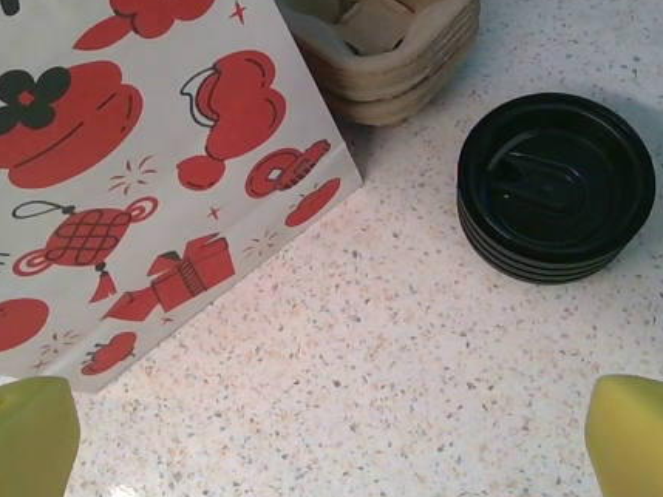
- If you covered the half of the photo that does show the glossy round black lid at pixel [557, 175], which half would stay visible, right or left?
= left
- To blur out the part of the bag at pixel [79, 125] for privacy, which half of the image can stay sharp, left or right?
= right
